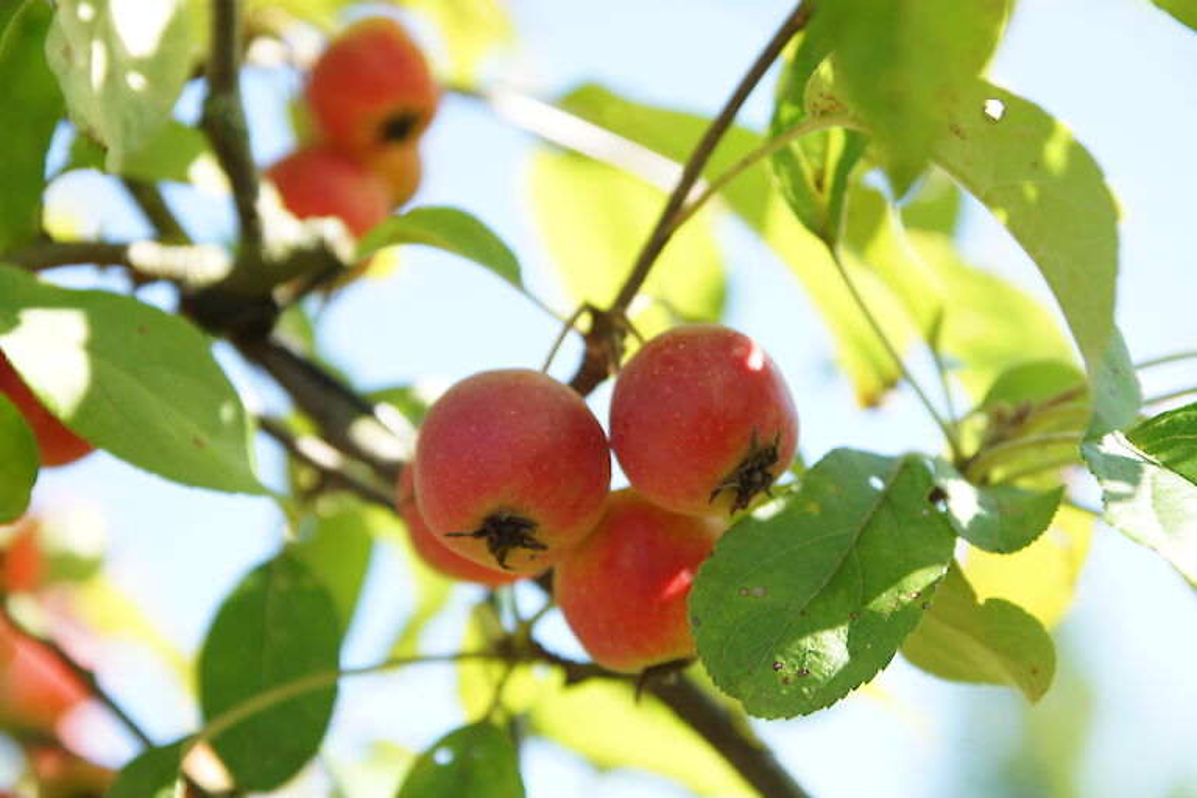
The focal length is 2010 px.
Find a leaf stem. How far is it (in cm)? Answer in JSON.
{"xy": [318, 683], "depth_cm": 33.4}
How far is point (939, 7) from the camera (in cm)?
19.6
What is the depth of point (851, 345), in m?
0.383
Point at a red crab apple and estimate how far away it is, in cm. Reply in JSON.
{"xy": [511, 469], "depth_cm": 28.0}
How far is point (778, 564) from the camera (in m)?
0.277
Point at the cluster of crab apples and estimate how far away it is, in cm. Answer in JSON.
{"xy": [566, 505], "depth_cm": 28.4}
